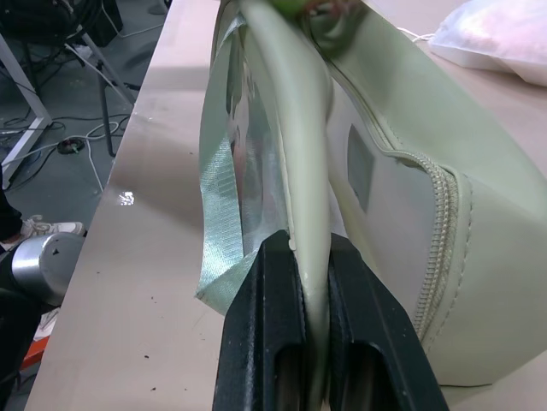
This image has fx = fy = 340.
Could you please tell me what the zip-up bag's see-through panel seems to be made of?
It seems to be made of clear plastic.
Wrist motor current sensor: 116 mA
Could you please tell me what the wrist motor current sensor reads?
The wrist motor current sensor reads 116 mA.
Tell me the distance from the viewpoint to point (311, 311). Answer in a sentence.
The depth of point (311, 311) is 6.7 centimetres.
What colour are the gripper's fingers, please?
The gripper's fingers are black.
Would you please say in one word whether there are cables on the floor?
Yes
